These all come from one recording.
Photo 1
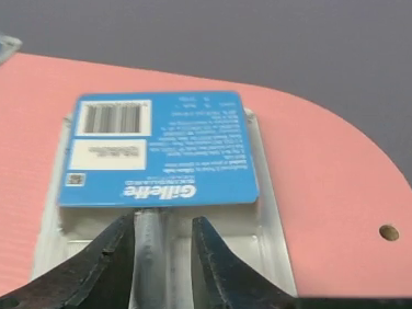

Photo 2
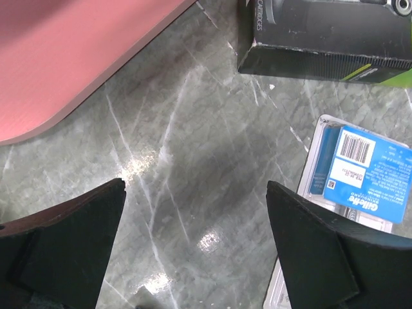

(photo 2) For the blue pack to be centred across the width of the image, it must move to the left.
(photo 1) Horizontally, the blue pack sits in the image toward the left.
